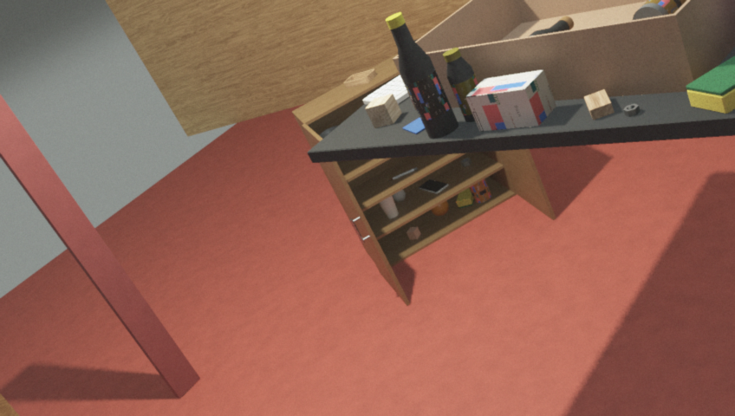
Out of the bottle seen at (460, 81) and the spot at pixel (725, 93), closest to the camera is the spot at pixel (725, 93).
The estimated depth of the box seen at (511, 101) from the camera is 1.21 m.
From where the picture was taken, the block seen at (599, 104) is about 1.13 m away.
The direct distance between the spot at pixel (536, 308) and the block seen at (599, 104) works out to 1.31 m.
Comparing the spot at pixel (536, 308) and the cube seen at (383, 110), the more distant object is the spot at pixel (536, 308).
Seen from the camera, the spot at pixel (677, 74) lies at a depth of 1.07 m.
